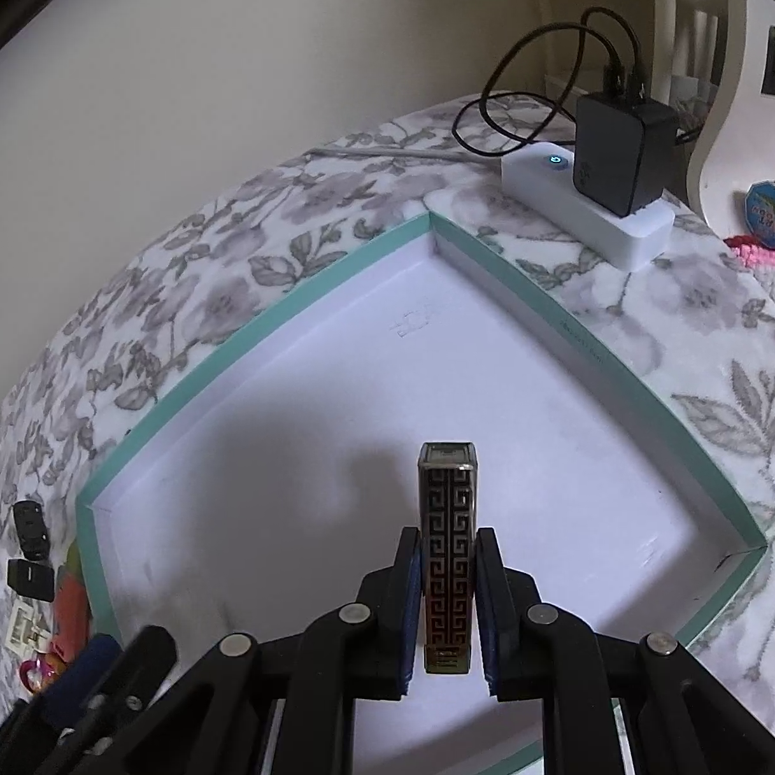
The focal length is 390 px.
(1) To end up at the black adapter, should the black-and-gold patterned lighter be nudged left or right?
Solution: right
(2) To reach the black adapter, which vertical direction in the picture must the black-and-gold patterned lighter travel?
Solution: up
